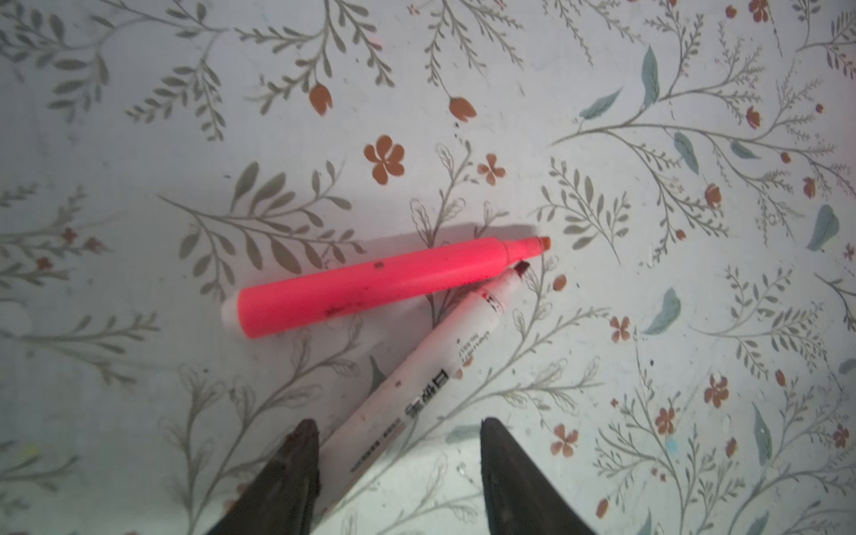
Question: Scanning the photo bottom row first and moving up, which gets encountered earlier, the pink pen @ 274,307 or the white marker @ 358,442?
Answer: The white marker

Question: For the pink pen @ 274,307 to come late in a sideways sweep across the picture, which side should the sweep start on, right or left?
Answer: Right

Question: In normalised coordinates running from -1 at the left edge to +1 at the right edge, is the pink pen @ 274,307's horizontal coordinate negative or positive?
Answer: Negative

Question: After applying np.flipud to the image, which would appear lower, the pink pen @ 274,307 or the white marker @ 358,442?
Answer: The pink pen

